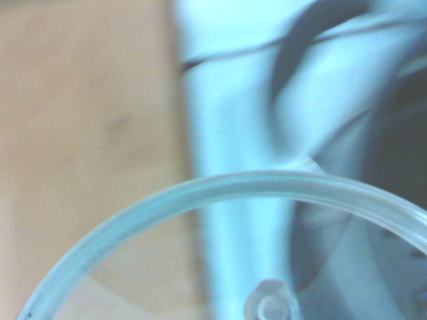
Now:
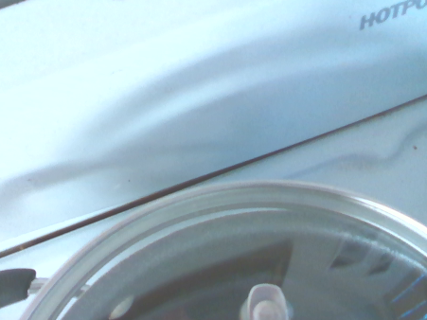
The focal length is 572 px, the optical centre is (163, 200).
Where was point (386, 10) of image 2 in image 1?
out of view
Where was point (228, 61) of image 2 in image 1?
out of view
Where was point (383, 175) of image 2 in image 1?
out of view
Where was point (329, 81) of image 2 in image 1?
out of view
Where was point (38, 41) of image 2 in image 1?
out of view
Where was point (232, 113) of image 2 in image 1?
out of view
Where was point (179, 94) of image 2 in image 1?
out of view
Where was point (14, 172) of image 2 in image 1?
out of view
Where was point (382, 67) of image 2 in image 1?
out of view
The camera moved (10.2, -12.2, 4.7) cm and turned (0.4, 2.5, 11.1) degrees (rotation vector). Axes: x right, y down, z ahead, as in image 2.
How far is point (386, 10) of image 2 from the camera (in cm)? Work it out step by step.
In image 1: out of view, so can't triangulate
Depth by eye ≈ 24.0 cm
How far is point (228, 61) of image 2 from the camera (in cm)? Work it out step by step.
In image 1: out of view, so can't triangulate
Depth by eye ≈ 23.3 cm
